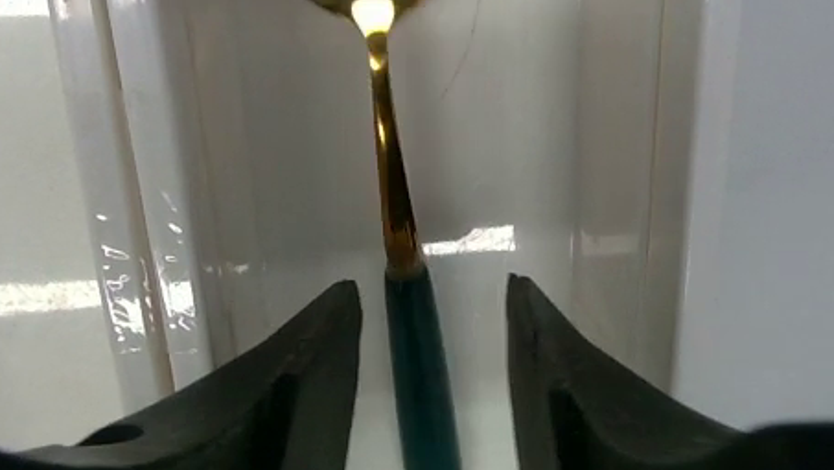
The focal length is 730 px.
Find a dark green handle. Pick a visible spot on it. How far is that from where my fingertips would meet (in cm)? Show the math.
Where the fingertips would meet: at (432, 291), depth ≈ 14.9 cm
Dark green handle: at (428, 432), depth ≈ 17.5 cm
Forward = object depth − fingertip depth = 17.5 − 14.9 = 2.6 cm
Right of the fingertips ≈ -0.2 cm
Down from the fingertips ≈ 3.7 cm
Straight-line distance = √(forward² + right² + down²) = √(2.6² + (-0.2)² + 3.7²) = 4.5 cm
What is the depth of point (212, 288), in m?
0.125
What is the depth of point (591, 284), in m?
0.181
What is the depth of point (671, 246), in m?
0.138
